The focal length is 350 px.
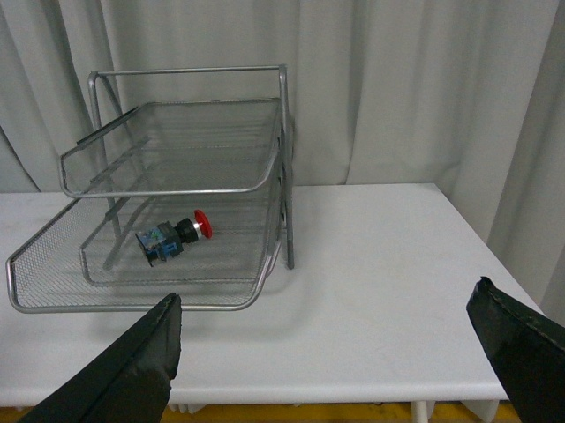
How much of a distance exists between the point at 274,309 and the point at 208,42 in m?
0.451

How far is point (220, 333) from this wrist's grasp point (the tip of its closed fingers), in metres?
0.355

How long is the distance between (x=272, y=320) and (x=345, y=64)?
44.9 centimetres

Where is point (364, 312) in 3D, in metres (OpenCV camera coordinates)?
(0.103, 0.123, 0.446)

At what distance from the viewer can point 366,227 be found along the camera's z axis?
61.4cm

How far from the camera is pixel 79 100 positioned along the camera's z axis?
0.650m

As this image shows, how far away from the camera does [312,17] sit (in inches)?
22.43

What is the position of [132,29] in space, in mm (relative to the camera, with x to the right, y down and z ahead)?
(-249, -310, 577)

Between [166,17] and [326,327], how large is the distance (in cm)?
53.8

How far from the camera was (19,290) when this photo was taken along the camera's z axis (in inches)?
13.78

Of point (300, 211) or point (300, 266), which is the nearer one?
point (300, 266)

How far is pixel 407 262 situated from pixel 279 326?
227 mm

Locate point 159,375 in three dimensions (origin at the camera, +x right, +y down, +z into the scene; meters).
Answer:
(-0.030, 0.038, 0.084)

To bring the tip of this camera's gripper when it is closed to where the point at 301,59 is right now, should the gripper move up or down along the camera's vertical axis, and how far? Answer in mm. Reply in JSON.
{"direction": "up", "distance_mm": 293}

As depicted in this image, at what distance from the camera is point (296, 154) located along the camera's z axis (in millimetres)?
709

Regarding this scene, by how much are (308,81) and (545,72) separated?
1.328 ft

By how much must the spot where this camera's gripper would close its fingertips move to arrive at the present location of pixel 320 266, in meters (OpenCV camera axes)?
(0.048, 0.054, 0.428)

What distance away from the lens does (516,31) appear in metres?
0.554

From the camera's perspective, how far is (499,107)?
60.7cm

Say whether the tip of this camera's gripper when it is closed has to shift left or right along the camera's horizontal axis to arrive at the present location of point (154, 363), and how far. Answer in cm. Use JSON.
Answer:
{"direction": "left", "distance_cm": 3.8}

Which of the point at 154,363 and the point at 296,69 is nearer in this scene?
the point at 154,363

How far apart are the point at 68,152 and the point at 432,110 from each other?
600 mm

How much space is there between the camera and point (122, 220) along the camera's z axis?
59.4 cm

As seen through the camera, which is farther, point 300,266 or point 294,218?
point 294,218

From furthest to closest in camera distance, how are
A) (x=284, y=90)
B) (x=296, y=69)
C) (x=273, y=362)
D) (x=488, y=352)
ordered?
1. (x=296, y=69)
2. (x=284, y=90)
3. (x=273, y=362)
4. (x=488, y=352)

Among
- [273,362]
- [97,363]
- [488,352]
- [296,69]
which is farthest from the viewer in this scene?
[296,69]

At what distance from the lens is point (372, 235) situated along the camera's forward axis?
0.593 meters
